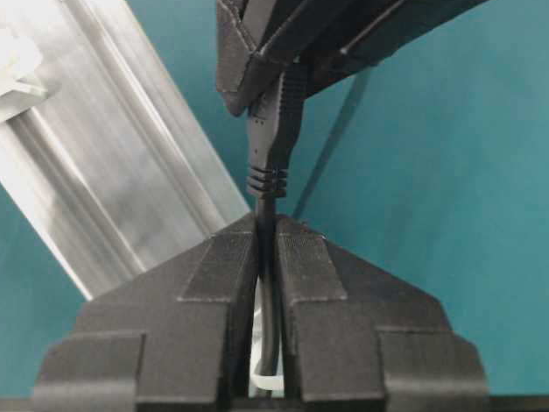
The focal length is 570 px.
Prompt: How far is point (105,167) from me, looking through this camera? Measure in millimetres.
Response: ~181 millimetres.

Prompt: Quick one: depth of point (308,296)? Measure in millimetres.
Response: ~99 millimetres.

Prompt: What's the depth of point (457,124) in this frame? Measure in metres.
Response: ~0.269 metres.

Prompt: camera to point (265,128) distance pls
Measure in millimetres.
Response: ~129 millimetres.

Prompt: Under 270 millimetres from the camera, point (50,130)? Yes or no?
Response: Yes.

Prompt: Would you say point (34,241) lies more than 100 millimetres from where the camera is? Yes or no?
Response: Yes.

